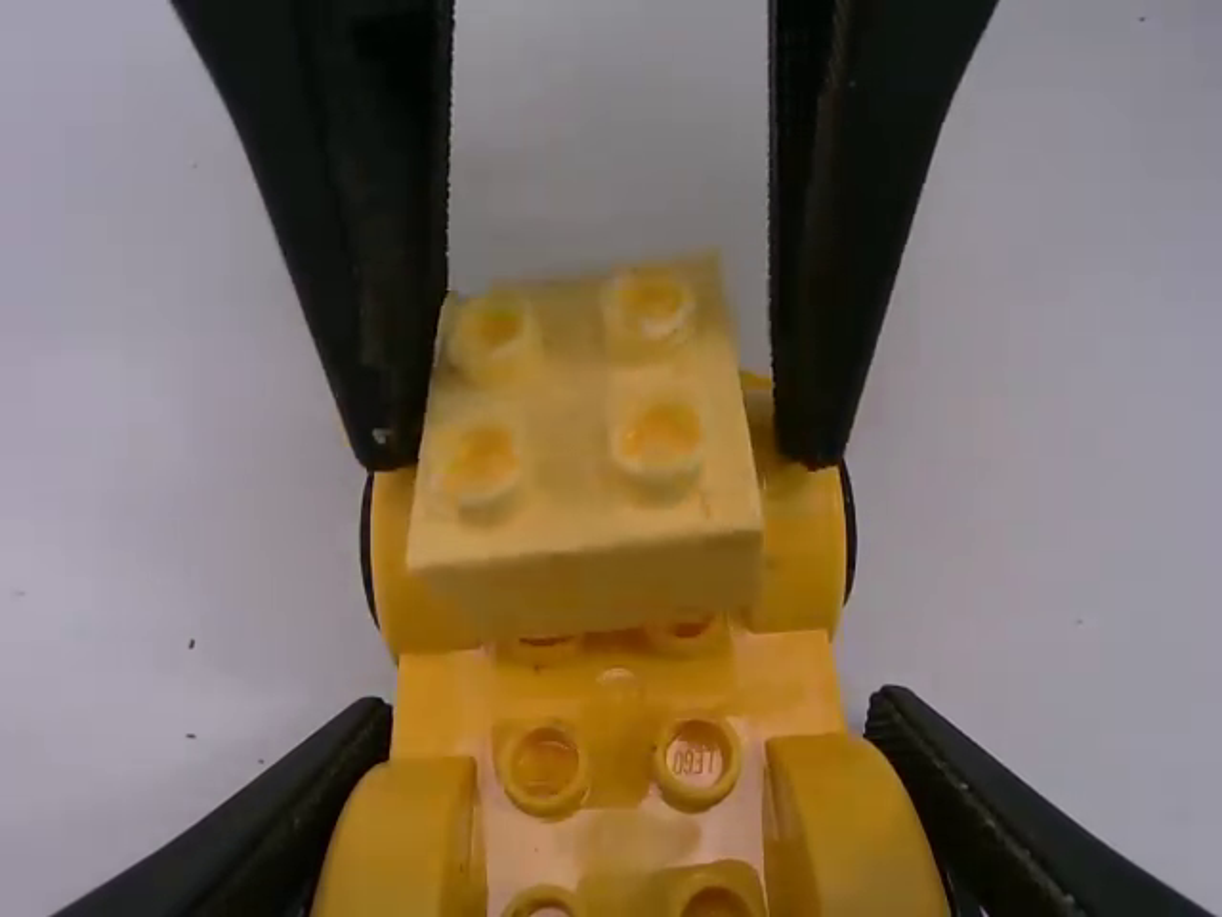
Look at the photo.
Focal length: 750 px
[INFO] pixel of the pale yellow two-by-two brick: (583, 449)
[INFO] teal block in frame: false
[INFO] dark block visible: false
